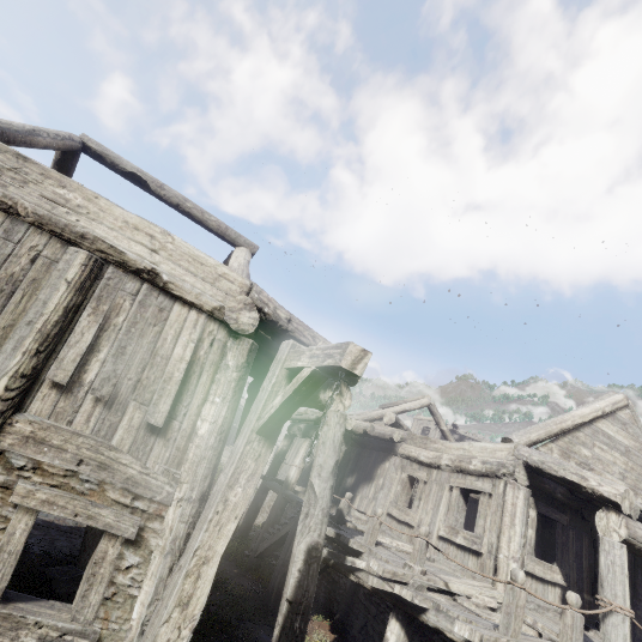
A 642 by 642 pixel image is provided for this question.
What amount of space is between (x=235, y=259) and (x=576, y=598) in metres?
8.61

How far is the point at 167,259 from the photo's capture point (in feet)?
18.8

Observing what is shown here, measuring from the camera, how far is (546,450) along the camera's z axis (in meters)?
9.55

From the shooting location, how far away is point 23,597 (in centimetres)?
460

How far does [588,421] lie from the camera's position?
10.2 m

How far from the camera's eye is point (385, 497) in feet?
39.2

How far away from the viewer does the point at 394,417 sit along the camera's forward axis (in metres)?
12.8

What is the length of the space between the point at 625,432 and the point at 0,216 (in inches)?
590

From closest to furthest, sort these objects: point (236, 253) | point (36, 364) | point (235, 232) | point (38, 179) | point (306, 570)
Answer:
point (36, 364) → point (38, 179) → point (306, 570) → point (236, 253) → point (235, 232)

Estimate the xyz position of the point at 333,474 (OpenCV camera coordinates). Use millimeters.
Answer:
(224, 2496, 6249)

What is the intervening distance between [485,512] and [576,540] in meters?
2.55

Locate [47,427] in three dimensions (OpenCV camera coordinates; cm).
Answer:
(-316, 123, 470)

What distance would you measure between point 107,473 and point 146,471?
0.43 m

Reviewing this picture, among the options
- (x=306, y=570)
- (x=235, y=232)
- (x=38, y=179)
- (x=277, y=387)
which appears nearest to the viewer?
(x=277, y=387)

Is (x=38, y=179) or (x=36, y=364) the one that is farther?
(x=38, y=179)

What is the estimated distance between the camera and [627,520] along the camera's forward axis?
254 inches

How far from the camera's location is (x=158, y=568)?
4.89 metres

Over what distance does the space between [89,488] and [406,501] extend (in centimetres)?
932

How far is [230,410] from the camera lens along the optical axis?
5640 mm

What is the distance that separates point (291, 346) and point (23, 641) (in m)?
4.18

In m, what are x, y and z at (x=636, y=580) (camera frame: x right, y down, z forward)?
(7.93, 6.51, 9.21)

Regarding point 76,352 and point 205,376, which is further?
point 205,376

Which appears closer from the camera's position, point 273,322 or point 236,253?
point 273,322
